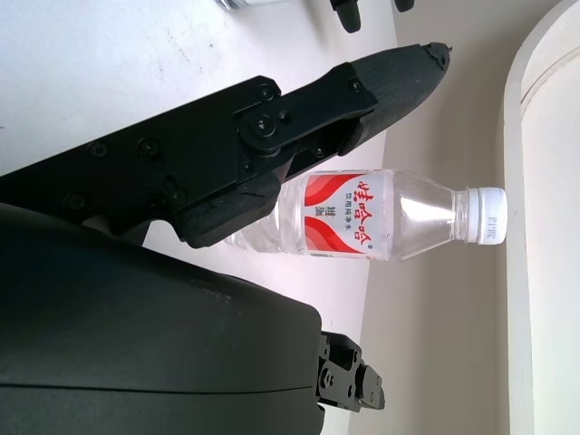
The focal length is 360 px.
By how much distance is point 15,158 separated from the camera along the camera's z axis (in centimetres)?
12.4

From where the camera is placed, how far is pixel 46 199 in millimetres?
66

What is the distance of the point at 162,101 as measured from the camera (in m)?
0.187

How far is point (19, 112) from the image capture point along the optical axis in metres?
0.124
